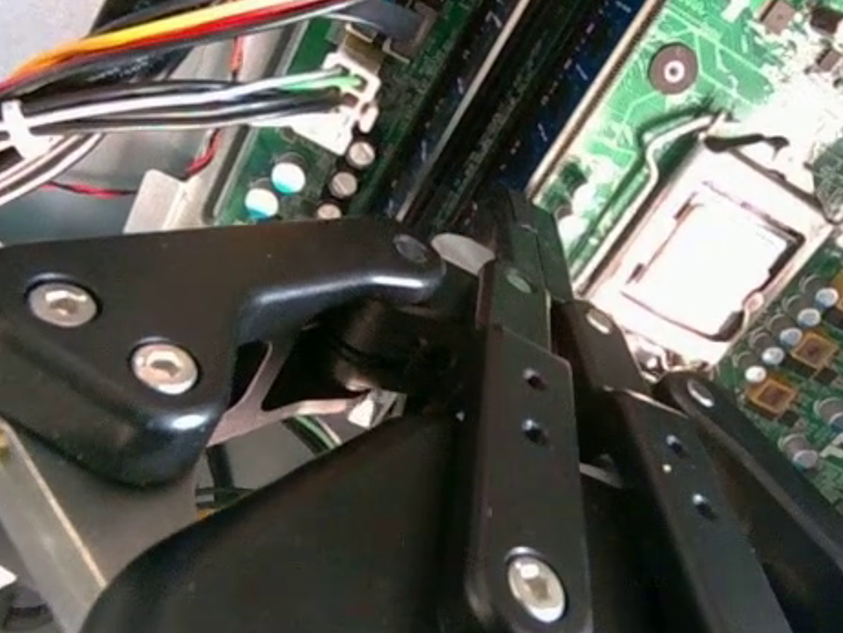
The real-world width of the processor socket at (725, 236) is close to 0.055 meters.
